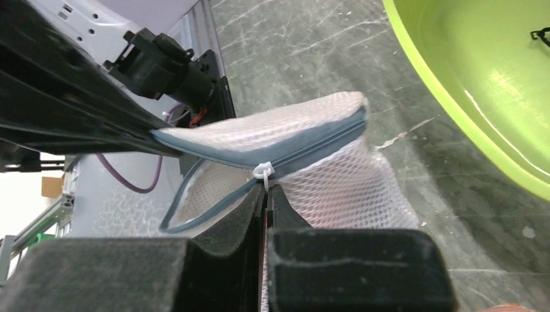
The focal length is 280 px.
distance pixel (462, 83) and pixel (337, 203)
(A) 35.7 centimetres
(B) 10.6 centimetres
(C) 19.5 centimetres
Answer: C
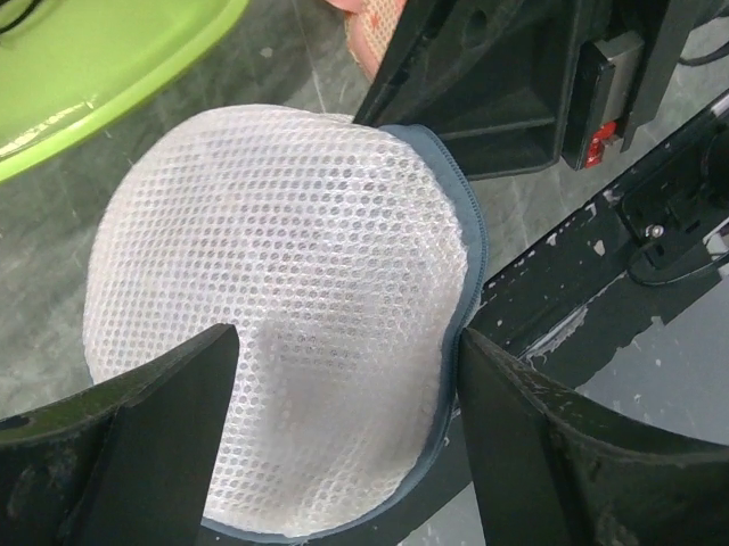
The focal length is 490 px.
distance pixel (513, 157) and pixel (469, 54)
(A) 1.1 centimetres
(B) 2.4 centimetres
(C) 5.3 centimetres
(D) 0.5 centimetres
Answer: C
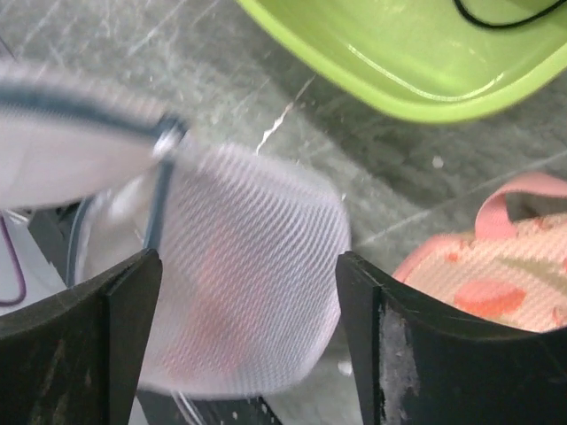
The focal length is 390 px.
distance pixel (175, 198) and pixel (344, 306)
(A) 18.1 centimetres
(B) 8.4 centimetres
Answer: B
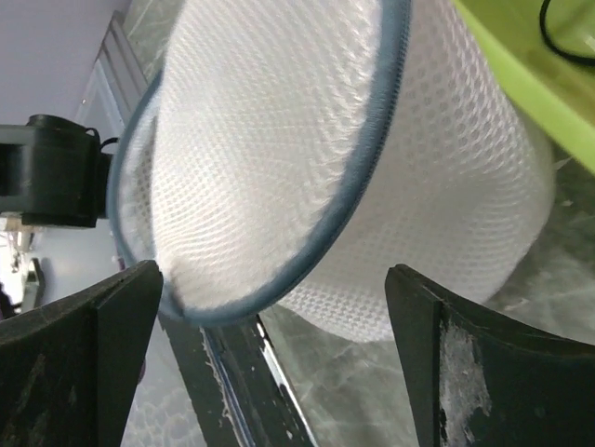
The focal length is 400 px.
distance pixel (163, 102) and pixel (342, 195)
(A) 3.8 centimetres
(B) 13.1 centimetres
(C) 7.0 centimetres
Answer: B
